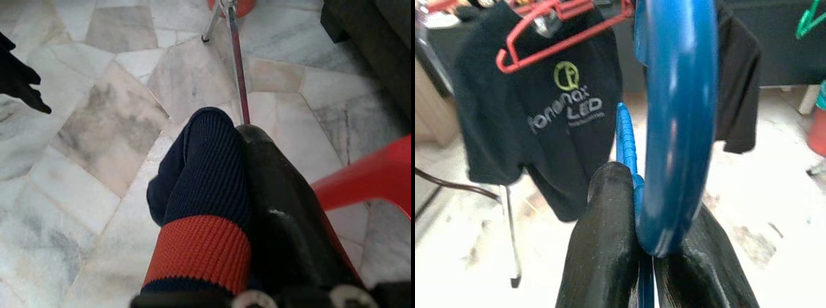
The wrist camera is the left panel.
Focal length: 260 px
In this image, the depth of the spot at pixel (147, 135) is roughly 83 cm.
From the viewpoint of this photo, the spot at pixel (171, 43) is 98 cm away.
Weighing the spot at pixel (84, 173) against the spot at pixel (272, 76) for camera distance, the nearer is the spot at pixel (84, 173).
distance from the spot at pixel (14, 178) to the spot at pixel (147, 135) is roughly 43 cm
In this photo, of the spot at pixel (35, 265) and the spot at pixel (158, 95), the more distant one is the spot at pixel (158, 95).
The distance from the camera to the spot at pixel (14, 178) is 79 cm.
